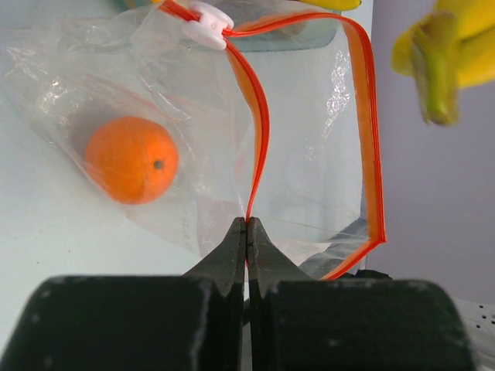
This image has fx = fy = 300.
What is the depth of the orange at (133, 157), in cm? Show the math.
Actual size ≈ 8.2 cm
Endpoints: (102, 189), (163, 128)
Apparent size = √((163 − 102)² + (189 − 128)²) = 86 px
Distance from the camera = focal length × actual size / apparent size = 300 × 8.2 / 86 = 28.6 cm
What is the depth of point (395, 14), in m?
0.760
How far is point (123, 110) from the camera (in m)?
0.291
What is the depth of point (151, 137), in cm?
28.2
